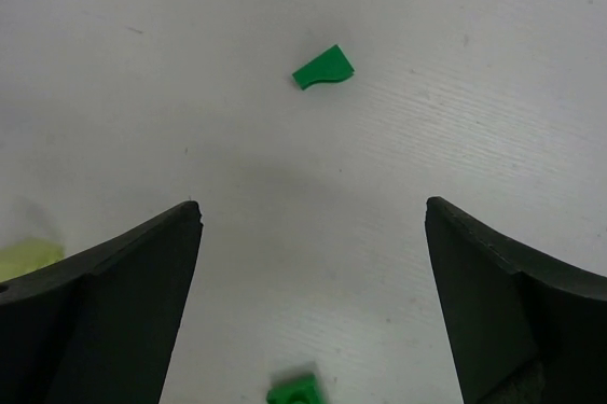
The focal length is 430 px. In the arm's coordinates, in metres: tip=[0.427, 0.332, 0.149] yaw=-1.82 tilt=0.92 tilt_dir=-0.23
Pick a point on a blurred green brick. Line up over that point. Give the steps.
Blurred green brick: at (295, 395)
Where the gripper would land: (325, 192)
Gap right in the image ≈ -0.019 m
Gap up in the image ≈ -0.125 m
Image right, in the arm's axes = (cos(yaw), sin(yaw)) = (cos(-1.82), sin(-1.82)) = (-0.247, -0.969)
Image up, in the arm's axes = (-sin(yaw), cos(yaw)) = (0.969, -0.247)
Move = gap right × image right + gap up × image up = -0.019 × (-0.247, -0.969) + (-0.125) × (0.969, -0.247) = (-0.116, 0.049) m
New position = tip + move = (0.427, 0.332) + (-0.116, 0.049) = (0.311, 0.381) m
Distance to move = √((-0.116)² + 0.049²) = 0.126 m
Already lined up (within 0.02 m)? 0.126 ≥ 0.02, so no
